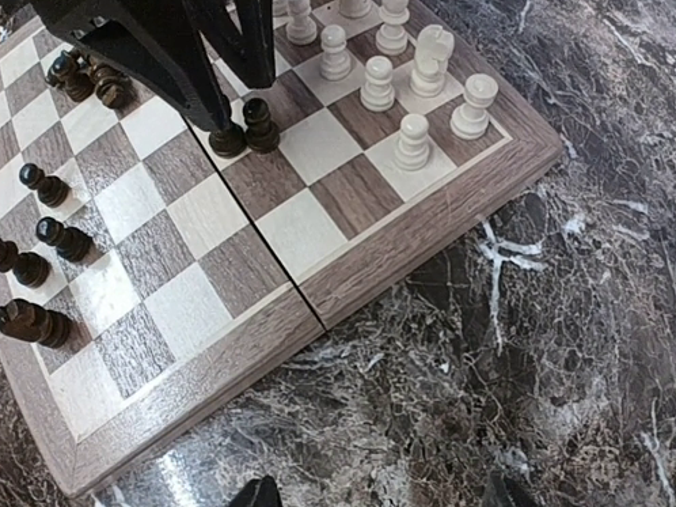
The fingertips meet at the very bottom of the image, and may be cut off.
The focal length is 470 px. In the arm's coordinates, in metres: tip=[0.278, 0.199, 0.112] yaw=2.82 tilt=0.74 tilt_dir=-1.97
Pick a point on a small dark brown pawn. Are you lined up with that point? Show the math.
Small dark brown pawn: pixel (264, 135)
Going straight down, the gripper lands at: (366, 453)
Offset right in the image ≈ -0.046 m
Offset up in the image ≈ 0.131 m
Image right, in the arm's axes = (cos(yaw), sin(yaw)) = (cos(2.82), sin(2.82)) = (-0.949, 0.316)
Image up, in the arm's axes = (-sin(yaw), cos(yaw)) = (-0.316, -0.949)
Move = offset right × image right + offset up × image up = -0.046 × (-0.949, 0.316) + 0.131 × (-0.316, -0.949) = (0.002, -0.139) m
Target = tip + move = (0.278, 0.199) + (0.002, -0.139) = (0.280, 0.060) m
Length of the move = √(0.002² + (-0.139)²) = 0.139 m
Lined up (within 0.02 m)? 0.139 ≥ 0.02, so no
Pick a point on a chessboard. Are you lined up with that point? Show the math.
Chessboard: pixel (224, 261)
Going straight down, the gripper lands at: (366, 453)
Offset right in the image ≈ -0.060 m
Offset up in the image ≈ 0.079 m
Image right, in the arm's axes = (cos(yaw), sin(yaw)) = (cos(2.82), sin(2.82)) = (-0.949, 0.316)
Image up, in the arm's axes = (-sin(yaw), cos(yaw)) = (-0.316, -0.949)
Move = offset right × image right + offset up × image up = -0.060 × (-0.949, 0.316) + 0.079 × (-0.316, -0.949) = (0.032, -0.094) m
Target = tip + move = (0.278, 0.199) + (0.032, -0.094) = (0.310, 0.105) m
Length of the move = √(0.032² + (-0.094)²) = 0.099 m
Lined up (within 0.02 m)? 0.099 ≥ 0.02, so no
